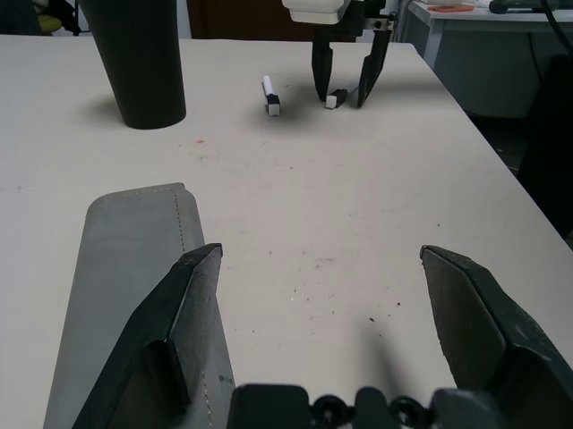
Q1. what depth is pixel (320, 230) at
A rough figure will do. Tell me briefly.
A1. 21 centimetres, roughly.

Q2. Compute the depth of pixel (406, 371) in camera coordinates. A rough figure will do. Tell me briefly.
A2. Looks like 14 centimetres.

Q3. Not the pixel distance, the real one: how far is pixel (123, 315) from pixel (255, 24)? A rough figure will do. Answer in a sentence.
A3. It's about 207 centimetres.

Q4. Which is nearer in depth, pixel (52, 228) or pixel (483, 122)? Answer in a sentence.
A4. It's pixel (52, 228).

Q5. Tell which is farther away: pixel (156, 403) or pixel (123, 315). Answer in a sentence.
A5. Pixel (123, 315) is further away.

